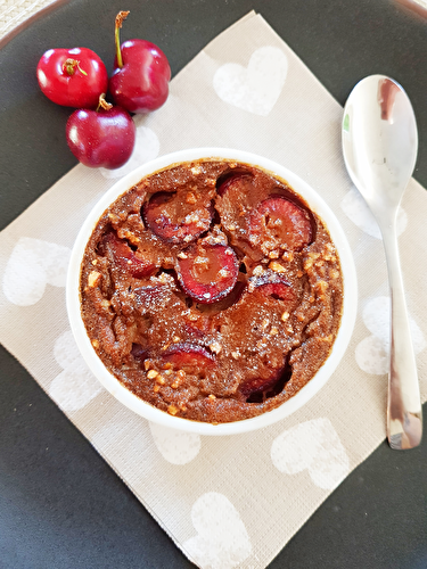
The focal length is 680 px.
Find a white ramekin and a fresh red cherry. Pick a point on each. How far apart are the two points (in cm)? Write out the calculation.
White ramekin: at (141, 403), depth ≈ 21.4 cm
Fresh red cherry: at (139, 74), depth ≈ 22.6 cm
Difference in the image plane ≈ 10.8 cm
Depth difference = 22.6 − 21.4 = 1.2 cm
Total distance = √(difference in the image plane² + depth difference²) = √(10.8² + 1.2²) = 10.9 cm
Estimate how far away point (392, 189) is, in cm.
24.0
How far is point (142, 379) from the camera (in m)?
0.214
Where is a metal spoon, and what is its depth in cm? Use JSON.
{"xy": [384, 191], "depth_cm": 24.0}
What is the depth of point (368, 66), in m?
0.246
